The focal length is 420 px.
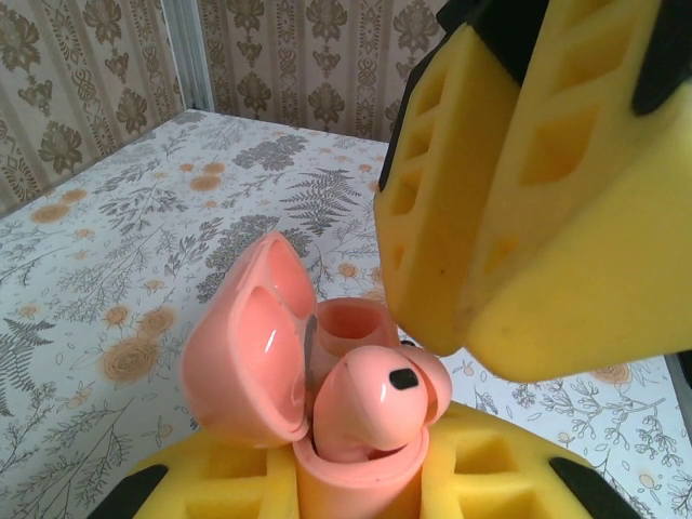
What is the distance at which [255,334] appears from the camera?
0.064 m

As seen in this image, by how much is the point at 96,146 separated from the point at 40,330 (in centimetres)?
37.2

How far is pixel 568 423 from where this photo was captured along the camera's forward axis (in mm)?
317

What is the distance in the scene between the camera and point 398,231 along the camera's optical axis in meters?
0.085

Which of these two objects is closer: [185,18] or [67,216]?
[67,216]

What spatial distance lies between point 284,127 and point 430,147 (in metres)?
0.666

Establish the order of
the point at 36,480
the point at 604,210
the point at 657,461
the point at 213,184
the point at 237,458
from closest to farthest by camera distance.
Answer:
1. the point at 604,210
2. the point at 237,458
3. the point at 36,480
4. the point at 657,461
5. the point at 213,184

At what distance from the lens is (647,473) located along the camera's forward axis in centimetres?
29.0

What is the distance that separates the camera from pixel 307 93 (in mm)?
738

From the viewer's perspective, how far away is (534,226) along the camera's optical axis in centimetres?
5.1

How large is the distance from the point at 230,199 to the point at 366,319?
0.465 m

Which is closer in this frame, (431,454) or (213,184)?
(431,454)

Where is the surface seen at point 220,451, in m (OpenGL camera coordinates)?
(-0.020, -0.030, -0.065)

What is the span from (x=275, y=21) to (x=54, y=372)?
60.1cm

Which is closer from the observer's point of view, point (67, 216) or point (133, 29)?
point (67, 216)

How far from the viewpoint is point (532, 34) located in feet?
0.293

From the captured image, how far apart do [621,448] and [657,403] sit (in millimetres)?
60

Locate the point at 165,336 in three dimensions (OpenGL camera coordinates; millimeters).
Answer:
(-160, -67, -365)

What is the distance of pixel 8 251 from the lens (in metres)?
0.444

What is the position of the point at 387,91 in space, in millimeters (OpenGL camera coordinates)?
(62, 276, -687)

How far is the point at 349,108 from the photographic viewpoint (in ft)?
2.387

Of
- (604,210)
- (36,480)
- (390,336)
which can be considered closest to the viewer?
(604,210)

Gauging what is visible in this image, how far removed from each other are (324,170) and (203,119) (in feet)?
0.898
